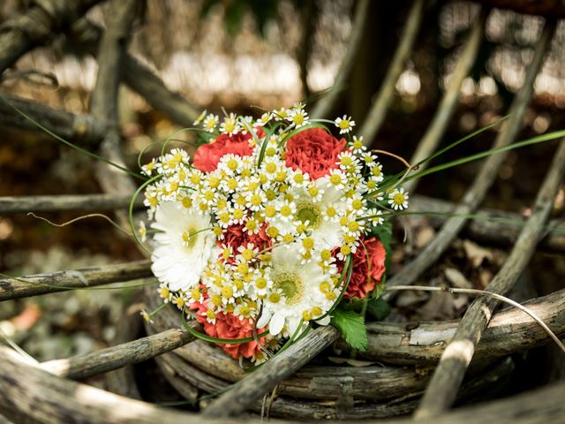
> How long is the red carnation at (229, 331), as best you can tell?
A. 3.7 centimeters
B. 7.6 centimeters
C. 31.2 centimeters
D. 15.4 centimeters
B
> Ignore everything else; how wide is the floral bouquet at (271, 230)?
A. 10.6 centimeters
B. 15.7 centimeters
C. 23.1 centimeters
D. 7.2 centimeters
C
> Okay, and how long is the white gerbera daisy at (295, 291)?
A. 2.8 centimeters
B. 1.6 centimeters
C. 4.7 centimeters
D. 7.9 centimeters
D
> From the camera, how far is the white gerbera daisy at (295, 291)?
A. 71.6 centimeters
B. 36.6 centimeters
A
